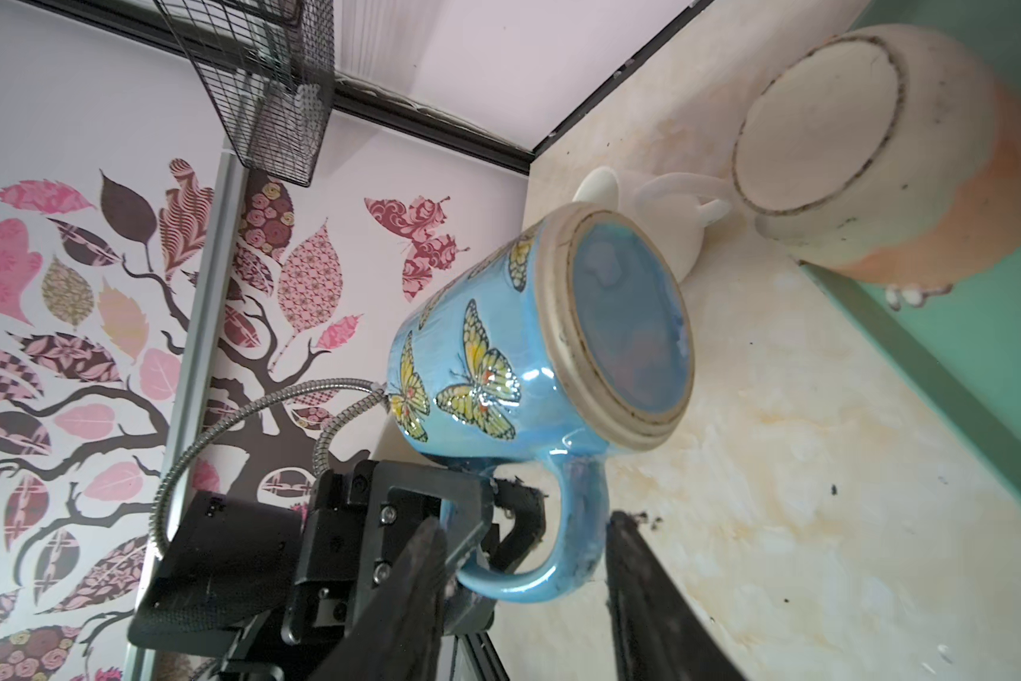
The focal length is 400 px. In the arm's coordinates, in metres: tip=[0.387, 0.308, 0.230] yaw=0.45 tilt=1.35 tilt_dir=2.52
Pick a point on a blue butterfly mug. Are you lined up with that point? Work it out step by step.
Blue butterfly mug: pixel (540, 363)
Going straight down, the gripper lands at: (961, 548)
Gap right in the picture ≈ 0.008 m (as if seen from straight overhead; perspective puts the point's pixel left of the landing spot)
Gap up in the picture ≈ 0.038 m
Picture right, in the arm's axes = (cos(yaw), sin(yaw)) = (cos(0.45), sin(0.45)) = (0.900, 0.435)
Picture up, in the arm's axes = (-sin(yaw), cos(yaw)) = (-0.435, 0.900)
Move = gap right × picture right + gap up × picture up = 0.008 × (0.900, 0.435) + 0.038 × (-0.435, 0.900) = (-0.009, 0.038) m
Target = tip + move = (0.387, 0.308) + (-0.009, 0.038) = (0.378, 0.346) m
Length of the move = √((-0.009)² + 0.038²) = 0.039 m
Lined up (within 0.02 m)? 0.039 ≥ 0.02, so no
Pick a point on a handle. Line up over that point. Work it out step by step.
Handle: pixel (564, 571)
Going straight down, the gripper lands at: (961, 548)
Gap right in the picture ≈ -0.020 m
Gap up in the picture ≈ -0.007 m
Picture right, in the arm's axes = (cos(yaw), sin(yaw)) = (cos(0.45), sin(0.45)) = (0.900, 0.435)
Picture up, in the arm's axes = (-sin(yaw), cos(yaw)) = (-0.435, 0.900)
Move = gap right × picture right + gap up × picture up = -0.020 × (0.900, 0.435) + (-0.007) × (-0.435, 0.900) = (-0.015, -0.015) m
Target = tip + move = (0.387, 0.308) + (-0.015, -0.015) = (0.372, 0.293) m
Length of the move = √((-0.015)² + (-0.015)²) = 0.021 m
Lined up already (within 0.02 m)? 0.021 ≥ 0.02, so no
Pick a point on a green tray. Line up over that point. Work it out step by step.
Green tray: pixel (975, 344)
Going straight down, the gripper lands at: (961, 548)
Gap right in the picture ≈ 0.042 m
Gap up in the picture ≈ 0.072 m
Picture right, in the arm's axes = (cos(yaw), sin(yaw)) = (cos(0.45), sin(0.45)) = (0.900, 0.435)
Picture up, in the arm's axes = (-sin(yaw), cos(yaw)) = (-0.435, 0.900)
Move = gap right × picture right + gap up × picture up = 0.042 × (0.900, 0.435) + 0.072 × (-0.435, 0.900) = (0.006, 0.083) m
Target = tip + move = (0.387, 0.308) + (0.006, 0.083) = (0.393, 0.391) m
Length of the move = √(0.006² + 0.083²) = 0.083 m
Lined up already (within 0.02 m)? 0.083 ≥ 0.02, so no
